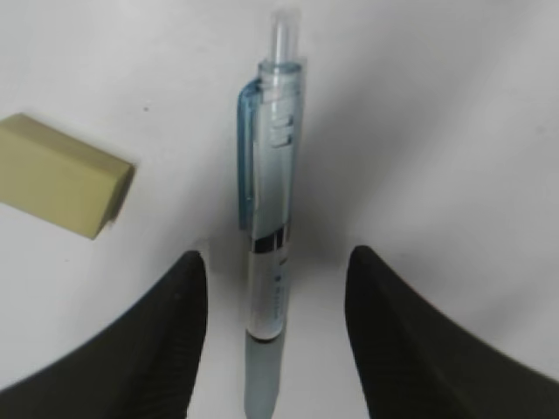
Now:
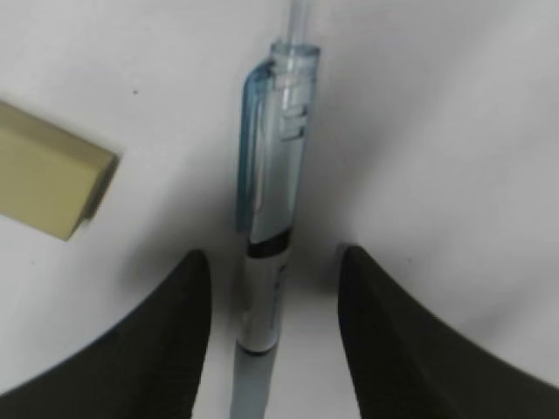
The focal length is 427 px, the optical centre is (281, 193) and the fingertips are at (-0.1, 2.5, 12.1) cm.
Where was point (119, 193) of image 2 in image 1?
[138, 197]
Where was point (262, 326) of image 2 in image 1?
[266, 316]
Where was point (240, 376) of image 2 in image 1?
[250, 361]
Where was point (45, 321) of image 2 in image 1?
[79, 310]
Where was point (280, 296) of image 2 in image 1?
[287, 287]
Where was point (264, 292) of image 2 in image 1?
[266, 285]
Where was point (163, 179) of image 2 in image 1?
[175, 185]
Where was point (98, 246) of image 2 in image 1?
[122, 244]
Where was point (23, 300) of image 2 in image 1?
[59, 291]
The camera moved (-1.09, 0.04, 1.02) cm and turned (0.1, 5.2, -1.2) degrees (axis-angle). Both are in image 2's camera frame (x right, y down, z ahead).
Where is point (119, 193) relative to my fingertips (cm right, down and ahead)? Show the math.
In image 1: (138, 197)
Lens distortion: small
Without the rotation = (138, 197) rotated by (-0.1, -5.2, 1.2) degrees = (93, 194)
Shift in x = 93 - 119 = -26 px
Pixels from centre = 93 - 281 = -188 px
Depth = (focal length * move right - pixels from centre * move ahead) / shift = (427 * (-1.09) - (-188) * 1.02) / (-26) = (-465.43 - (-191.76)) / (-26) = -273.67 / (-26) = 10.5 cm
Right of the camera = (x - centre x) * depth / focal length = (119 - 281) * 10.5 / 427 = -4.0 cm
Down from the camera = (y - centre y) * depth / focal length = (193 - 193) * 10.5 / 427 = 0.0 cm
Offset = (right, down, depth) - fingertips = (-4.0, 0.0, 10.5) - (-0.1, 2.5, 12.1) = (-3.9, -2.5, -1.6) cm
Is that point where the fingertips would close? no
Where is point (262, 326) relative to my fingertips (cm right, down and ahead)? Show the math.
In image 1: (266, 316)
Lens distortion: small
Without the rotation = (266, 316) rotated by (-0.1, -5.2, 1.2) degrees = (224, 317)
Shift in x = 224 - 262 = -38 px
Pixels from centre = 224 - 281 = -57 px
Depth = (focal length * move right - pixels from centre * move ahead) / shift = (427 * (-1.09) - (-57) * 1.02) / (-38) = (-465.43 - (-58.14)) / (-38) = -407.29 / (-38) = 10.7 cm
Right of the camera = (x - centre x) * depth / focal length = (262 - 281) * 10.7 / 427 = -0.5 cm
Down from the camera = (y - centre y) * depth / focal length = (326 - 193) * 10.7 / 427 = 3.3 cm
Offset = (right, down, depth) - fingertips = (-0.5, 3.3, 10.7) - (-0.1, 2.5, 12.1) = (-0.4, 0.8, -1.4) cm
Is that point where the fingertips would close? yes
